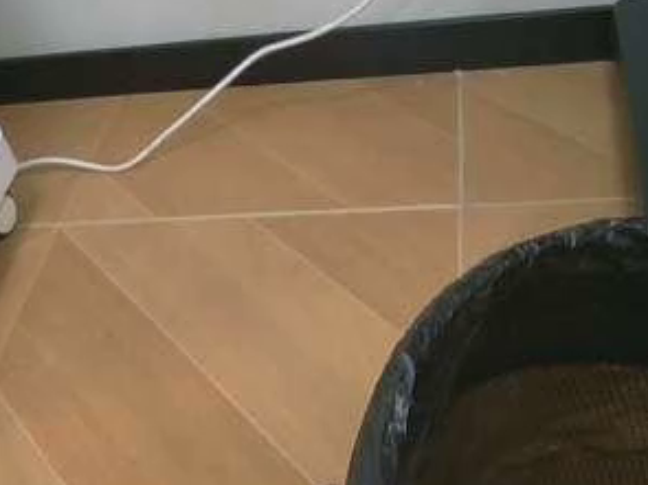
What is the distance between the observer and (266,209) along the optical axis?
855mm

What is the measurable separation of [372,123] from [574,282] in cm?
68.0

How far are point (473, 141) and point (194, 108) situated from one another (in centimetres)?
30.1

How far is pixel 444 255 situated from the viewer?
0.771 metres

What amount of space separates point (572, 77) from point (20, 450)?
0.666 metres

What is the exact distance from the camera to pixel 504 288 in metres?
0.253

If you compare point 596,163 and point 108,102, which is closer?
point 596,163

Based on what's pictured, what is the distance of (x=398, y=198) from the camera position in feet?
2.756

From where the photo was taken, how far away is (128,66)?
3.361 feet

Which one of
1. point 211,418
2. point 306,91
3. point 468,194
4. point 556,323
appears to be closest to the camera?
point 556,323

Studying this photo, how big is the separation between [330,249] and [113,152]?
12.24 inches

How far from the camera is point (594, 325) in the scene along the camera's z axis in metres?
0.283

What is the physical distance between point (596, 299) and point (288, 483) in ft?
1.278

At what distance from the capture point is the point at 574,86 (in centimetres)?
93.1

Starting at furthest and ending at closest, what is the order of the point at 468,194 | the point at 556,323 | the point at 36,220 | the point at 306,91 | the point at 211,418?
the point at 306,91 > the point at 36,220 > the point at 468,194 > the point at 211,418 > the point at 556,323

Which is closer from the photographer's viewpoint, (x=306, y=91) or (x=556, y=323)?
(x=556, y=323)

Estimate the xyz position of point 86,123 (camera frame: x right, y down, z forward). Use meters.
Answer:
(-0.276, -0.137, 1.018)

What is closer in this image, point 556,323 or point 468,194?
point 556,323

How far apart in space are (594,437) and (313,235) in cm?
53.0

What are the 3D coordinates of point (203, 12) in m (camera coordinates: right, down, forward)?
(-0.133, -0.254, 0.979)

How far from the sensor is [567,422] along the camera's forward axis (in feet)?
0.993

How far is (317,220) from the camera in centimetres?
83.3

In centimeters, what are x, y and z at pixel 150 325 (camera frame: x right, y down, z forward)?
(-15.3, 7.4, 76.0)
